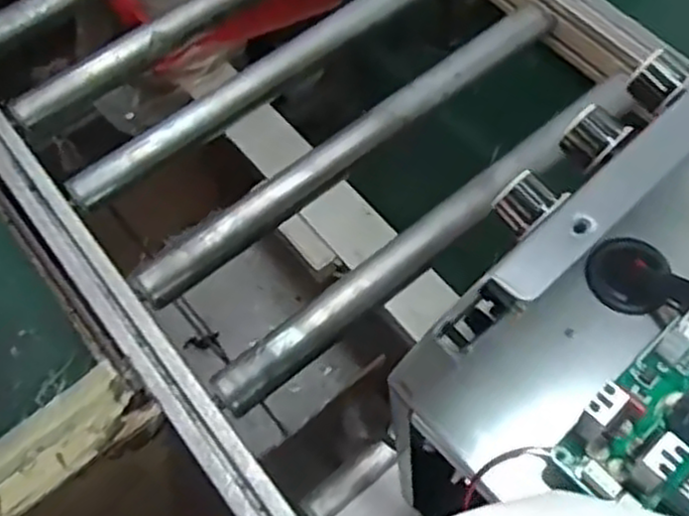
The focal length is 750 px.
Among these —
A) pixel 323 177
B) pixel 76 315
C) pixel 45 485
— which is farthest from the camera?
pixel 323 177

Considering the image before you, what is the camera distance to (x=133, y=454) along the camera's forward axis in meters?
0.724

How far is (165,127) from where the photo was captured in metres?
0.876

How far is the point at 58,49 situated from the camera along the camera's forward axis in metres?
1.098

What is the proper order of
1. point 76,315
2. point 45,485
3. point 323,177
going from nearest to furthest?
1. point 45,485
2. point 76,315
3. point 323,177

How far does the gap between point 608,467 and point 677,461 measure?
3.4 centimetres

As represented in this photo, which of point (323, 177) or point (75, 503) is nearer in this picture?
point (75, 503)

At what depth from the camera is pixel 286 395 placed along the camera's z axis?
135.5cm

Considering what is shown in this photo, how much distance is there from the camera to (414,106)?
873 mm

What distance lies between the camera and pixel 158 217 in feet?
3.143

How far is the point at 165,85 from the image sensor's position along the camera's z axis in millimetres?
1224

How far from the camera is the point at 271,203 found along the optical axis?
823 millimetres

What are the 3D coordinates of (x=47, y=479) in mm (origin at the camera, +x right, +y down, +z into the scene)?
(-259, 194, 674)

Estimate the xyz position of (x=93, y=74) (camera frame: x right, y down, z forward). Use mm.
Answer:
(-312, -230, 939)

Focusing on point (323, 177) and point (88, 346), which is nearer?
point (88, 346)

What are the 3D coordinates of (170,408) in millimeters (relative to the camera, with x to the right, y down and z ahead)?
(-162, 141, 714)

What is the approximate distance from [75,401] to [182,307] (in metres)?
0.684

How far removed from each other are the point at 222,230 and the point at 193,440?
0.227m

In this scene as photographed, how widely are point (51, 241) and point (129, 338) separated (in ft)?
0.495

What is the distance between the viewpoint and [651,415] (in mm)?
318

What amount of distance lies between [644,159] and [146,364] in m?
0.580

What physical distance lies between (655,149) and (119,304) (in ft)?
2.077

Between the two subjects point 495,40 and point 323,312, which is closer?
point 323,312
